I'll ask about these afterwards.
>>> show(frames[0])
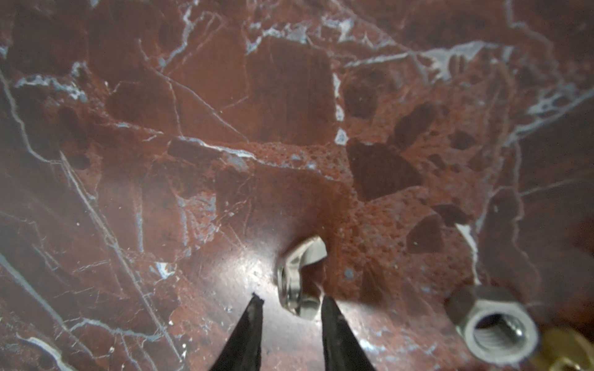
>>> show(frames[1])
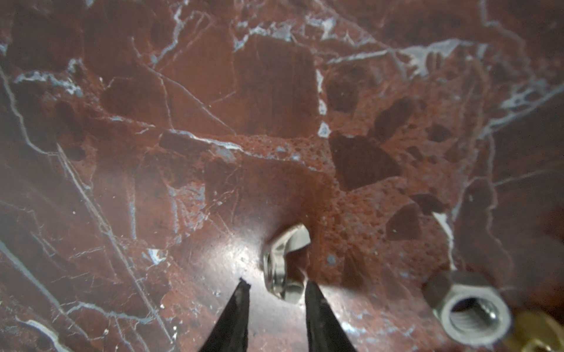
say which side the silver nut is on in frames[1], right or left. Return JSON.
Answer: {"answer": "right"}
